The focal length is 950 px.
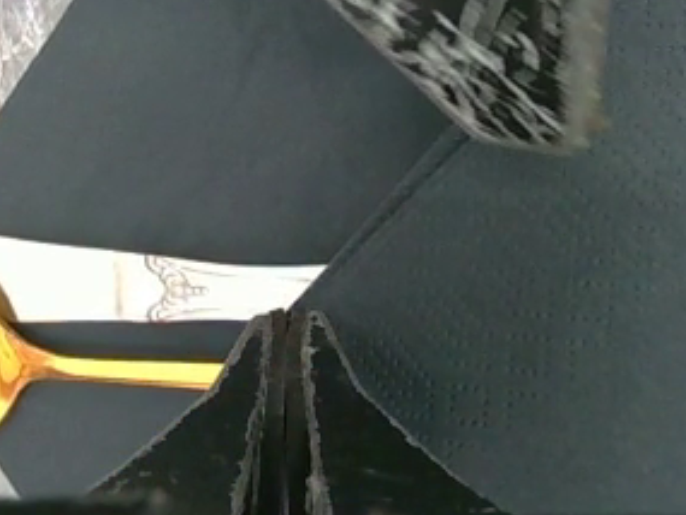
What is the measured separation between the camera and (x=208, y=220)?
0.19 metres

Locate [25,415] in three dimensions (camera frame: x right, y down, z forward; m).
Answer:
(-0.073, 0.036, 0.215)

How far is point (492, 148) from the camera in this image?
0.526 feet

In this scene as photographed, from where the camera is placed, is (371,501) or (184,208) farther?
(184,208)

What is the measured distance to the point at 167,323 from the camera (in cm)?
19.5

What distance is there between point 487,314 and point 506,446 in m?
0.02

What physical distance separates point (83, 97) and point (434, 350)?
0.306ft

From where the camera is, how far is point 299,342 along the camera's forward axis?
0.13 m

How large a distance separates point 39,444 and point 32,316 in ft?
0.10

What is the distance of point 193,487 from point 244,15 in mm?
118

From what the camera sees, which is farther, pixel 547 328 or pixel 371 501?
pixel 547 328

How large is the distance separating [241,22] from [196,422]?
0.10 meters

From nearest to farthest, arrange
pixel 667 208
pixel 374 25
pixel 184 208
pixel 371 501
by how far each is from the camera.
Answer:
1. pixel 371 501
2. pixel 374 25
3. pixel 667 208
4. pixel 184 208

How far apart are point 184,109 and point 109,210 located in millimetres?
29

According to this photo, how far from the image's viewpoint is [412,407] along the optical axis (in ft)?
0.56

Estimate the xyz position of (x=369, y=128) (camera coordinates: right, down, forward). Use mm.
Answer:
(5, -23, 171)

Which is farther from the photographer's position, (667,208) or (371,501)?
(667,208)

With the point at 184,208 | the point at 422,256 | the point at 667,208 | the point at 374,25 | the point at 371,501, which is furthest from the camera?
the point at 184,208

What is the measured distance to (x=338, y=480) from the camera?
8.6cm

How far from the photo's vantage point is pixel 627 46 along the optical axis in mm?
146

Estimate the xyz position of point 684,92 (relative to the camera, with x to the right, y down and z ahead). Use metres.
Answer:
(0.052, -0.025, 0.144)

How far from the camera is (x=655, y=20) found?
0.14 metres

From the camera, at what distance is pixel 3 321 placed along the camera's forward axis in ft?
0.69
